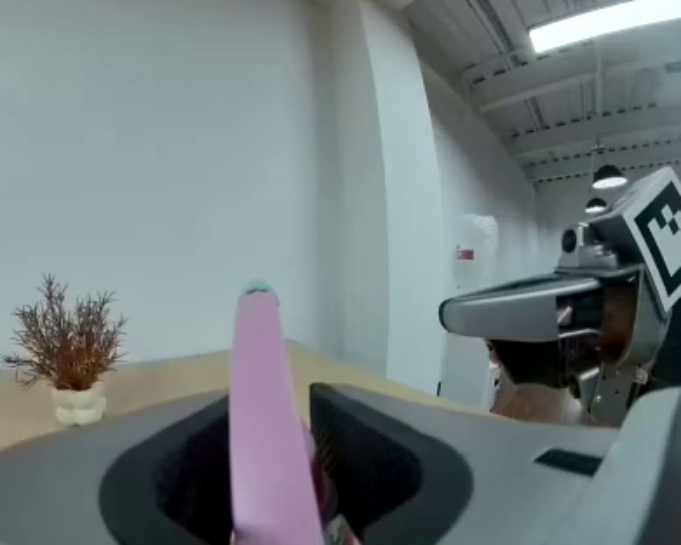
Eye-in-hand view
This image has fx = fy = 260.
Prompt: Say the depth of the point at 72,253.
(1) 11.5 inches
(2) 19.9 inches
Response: (2) 19.9 inches

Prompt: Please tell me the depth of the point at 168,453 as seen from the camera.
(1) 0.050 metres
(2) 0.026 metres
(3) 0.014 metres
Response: (1) 0.050 metres

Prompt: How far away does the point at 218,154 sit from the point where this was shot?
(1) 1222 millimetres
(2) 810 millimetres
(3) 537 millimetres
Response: (2) 810 millimetres

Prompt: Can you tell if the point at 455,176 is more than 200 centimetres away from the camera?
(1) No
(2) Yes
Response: (2) Yes

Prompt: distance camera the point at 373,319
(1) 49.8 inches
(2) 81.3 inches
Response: (1) 49.8 inches

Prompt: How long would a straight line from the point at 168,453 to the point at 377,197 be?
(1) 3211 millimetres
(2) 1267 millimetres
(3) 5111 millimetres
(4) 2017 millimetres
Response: (2) 1267 millimetres

